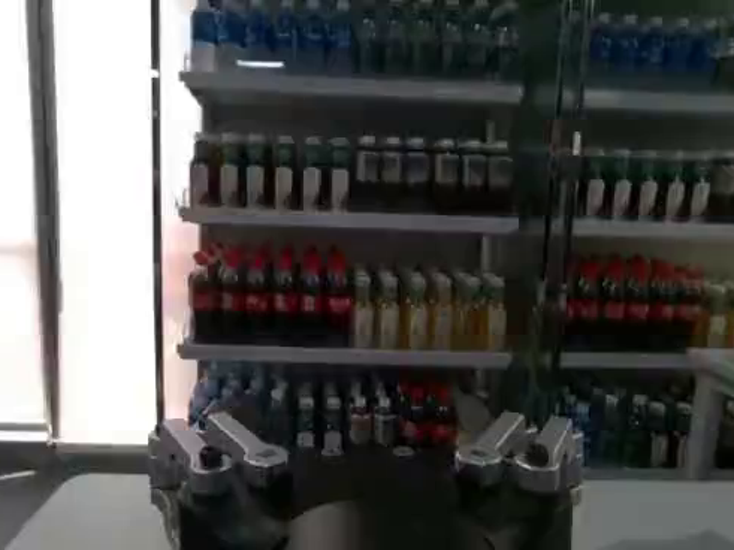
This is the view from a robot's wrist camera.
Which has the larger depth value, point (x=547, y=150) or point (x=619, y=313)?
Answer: Point (x=619, y=313)
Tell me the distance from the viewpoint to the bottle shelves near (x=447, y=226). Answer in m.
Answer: 1.30 metres
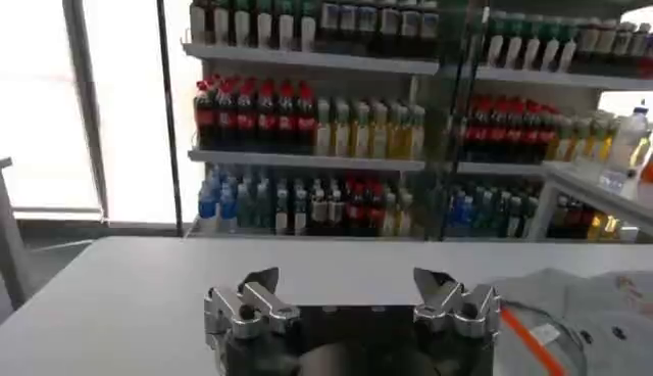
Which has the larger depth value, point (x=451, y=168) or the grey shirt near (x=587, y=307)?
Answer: Point (x=451, y=168)
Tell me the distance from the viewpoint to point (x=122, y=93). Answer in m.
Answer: 1.74 metres
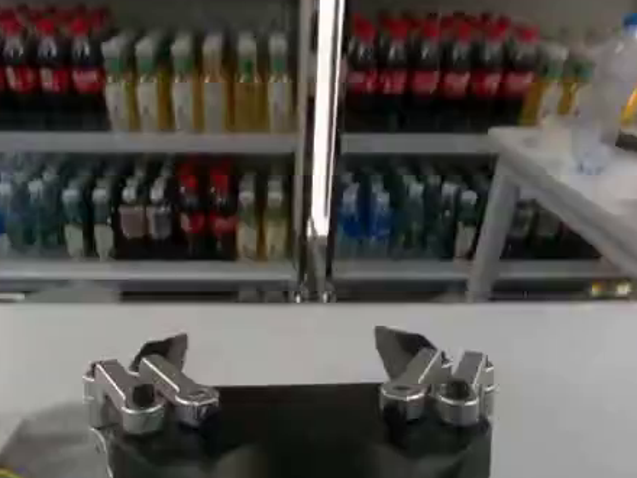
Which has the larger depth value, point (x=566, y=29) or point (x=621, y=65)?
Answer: Point (x=566, y=29)
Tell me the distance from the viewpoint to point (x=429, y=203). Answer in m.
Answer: 1.14 metres
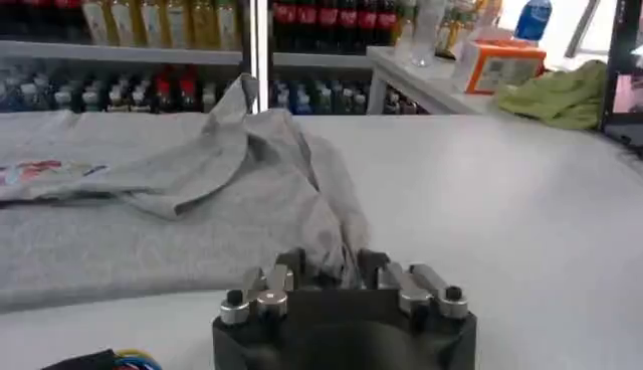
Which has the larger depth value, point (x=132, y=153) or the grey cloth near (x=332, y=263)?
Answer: Point (x=132, y=153)
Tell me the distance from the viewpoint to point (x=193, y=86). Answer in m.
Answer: 1.12 metres
